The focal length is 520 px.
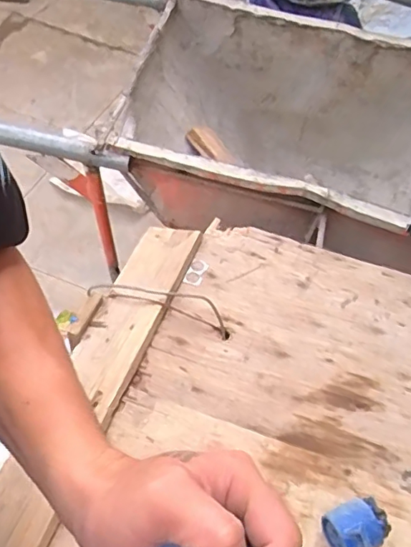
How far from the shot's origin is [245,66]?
1320 millimetres

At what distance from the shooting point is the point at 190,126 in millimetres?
1209

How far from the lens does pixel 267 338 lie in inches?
27.23

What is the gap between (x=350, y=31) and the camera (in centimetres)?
119.5

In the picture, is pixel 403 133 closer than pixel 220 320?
No

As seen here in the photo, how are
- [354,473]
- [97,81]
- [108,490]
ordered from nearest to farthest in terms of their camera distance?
1. [108,490]
2. [354,473]
3. [97,81]

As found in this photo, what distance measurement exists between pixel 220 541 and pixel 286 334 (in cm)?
49.1

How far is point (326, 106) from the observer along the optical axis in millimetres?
1362

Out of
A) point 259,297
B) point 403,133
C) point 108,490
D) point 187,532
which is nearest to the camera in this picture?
point 187,532

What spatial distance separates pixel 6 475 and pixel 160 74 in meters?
0.896

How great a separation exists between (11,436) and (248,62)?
1205mm

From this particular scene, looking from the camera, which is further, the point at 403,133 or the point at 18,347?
the point at 403,133

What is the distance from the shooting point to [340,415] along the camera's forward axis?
631 millimetres

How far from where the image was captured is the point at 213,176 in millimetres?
885

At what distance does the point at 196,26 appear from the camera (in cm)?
127.4

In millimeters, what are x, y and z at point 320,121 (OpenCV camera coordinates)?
(313, -413, 1397)

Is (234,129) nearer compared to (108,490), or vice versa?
(108,490)

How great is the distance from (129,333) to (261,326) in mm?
173

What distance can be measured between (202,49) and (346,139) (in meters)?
0.461

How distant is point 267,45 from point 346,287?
78.7 centimetres

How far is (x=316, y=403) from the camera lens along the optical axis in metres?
0.641

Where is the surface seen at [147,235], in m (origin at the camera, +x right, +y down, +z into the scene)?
(-0.087, -0.058, 0.793)

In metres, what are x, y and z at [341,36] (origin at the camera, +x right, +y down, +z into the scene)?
(0.320, -0.562, 1.203)
